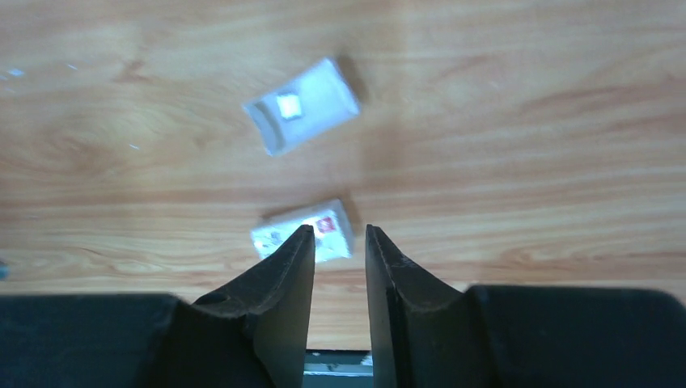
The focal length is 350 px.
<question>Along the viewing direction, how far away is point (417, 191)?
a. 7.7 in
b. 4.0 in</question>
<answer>a</answer>
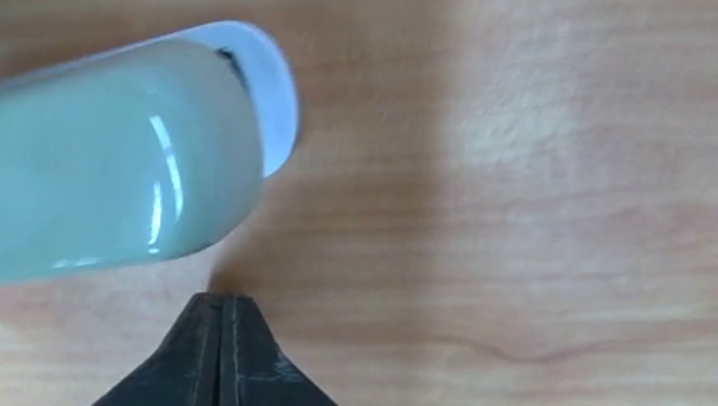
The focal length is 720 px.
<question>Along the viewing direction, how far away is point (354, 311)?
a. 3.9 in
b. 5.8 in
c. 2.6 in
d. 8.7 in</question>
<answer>b</answer>
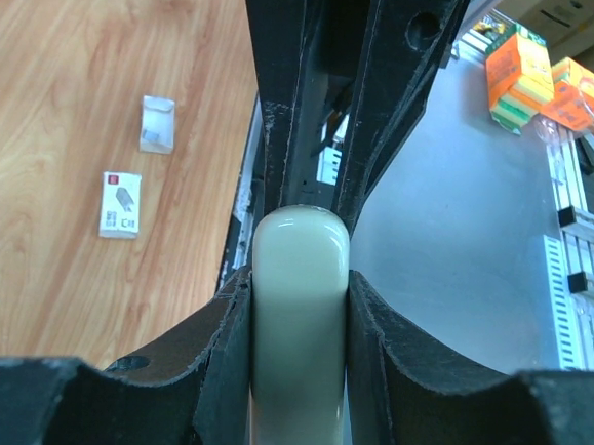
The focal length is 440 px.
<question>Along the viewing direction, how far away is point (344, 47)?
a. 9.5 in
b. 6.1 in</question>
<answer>b</answer>
